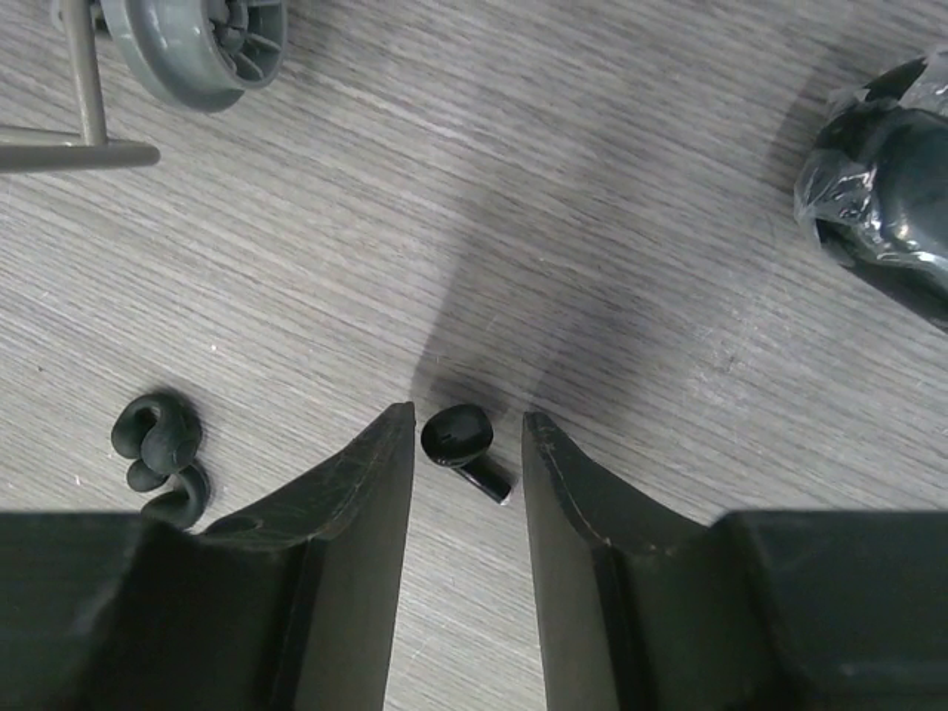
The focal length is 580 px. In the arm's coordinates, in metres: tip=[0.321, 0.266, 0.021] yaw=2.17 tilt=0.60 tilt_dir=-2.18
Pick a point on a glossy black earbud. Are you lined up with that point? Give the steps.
Glossy black earbud: pixel (156, 433)
Where the gripper would land if lowered vertically: (465, 424)
Gap right in the image ≈ -0.091 m
Gap up in the image ≈ -0.011 m
Image right, in the arm's axes = (cos(yaw), sin(yaw)) = (cos(2.17), sin(2.17)) = (-0.564, 0.826)
Image up, in the arm's axes = (-sin(yaw), cos(yaw)) = (-0.826, -0.564)
Move = gap right · image right + gap up · image up = -0.091 · (-0.564, 0.826) + (-0.011) · (-0.826, -0.564) = (0.060, -0.069) m
New position = tip + move = (0.321, 0.266) + (0.060, -0.069) = (0.381, 0.197) m
Length of the move = √(0.060² + (-0.069)²) = 0.091 m
Lined up (within 0.02 m)? 0.091 ≥ 0.02, so no
